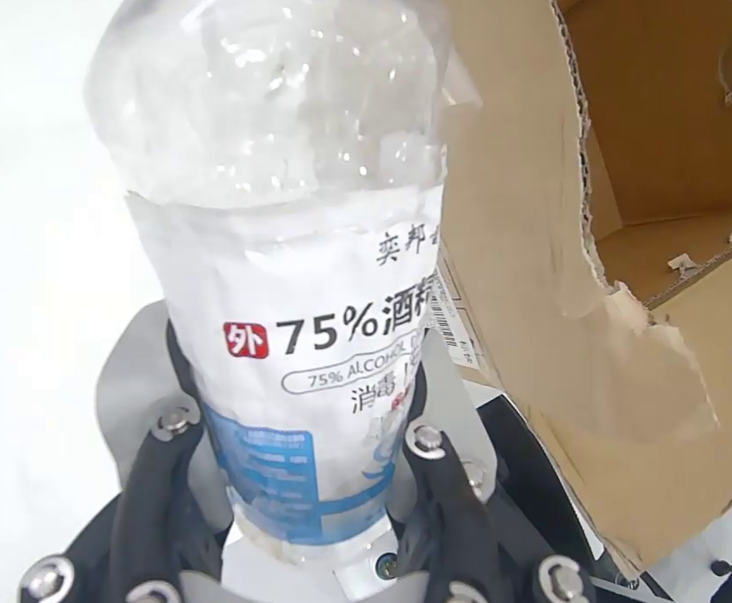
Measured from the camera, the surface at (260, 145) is 6.5 cm away.
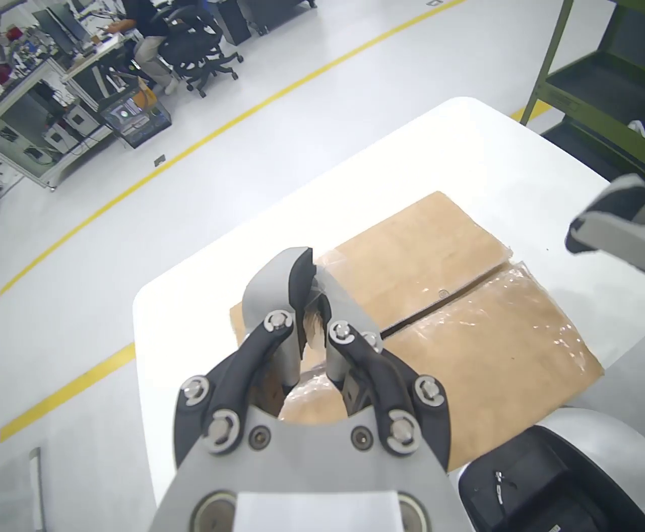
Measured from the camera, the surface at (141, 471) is 101.3 cm away.
